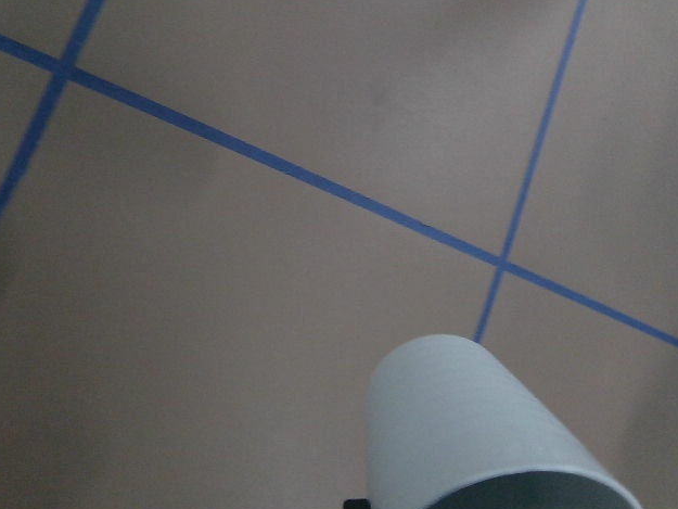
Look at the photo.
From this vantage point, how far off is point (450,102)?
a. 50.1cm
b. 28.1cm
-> a.
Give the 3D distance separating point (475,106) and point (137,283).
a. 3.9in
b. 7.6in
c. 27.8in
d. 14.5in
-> d.
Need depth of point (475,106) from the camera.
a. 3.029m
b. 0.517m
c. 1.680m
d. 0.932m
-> b.
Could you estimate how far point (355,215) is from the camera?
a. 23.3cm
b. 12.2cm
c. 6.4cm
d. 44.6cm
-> d.
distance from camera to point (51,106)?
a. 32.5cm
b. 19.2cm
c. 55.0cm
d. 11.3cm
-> a.
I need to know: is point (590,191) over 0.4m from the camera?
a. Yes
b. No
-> a.
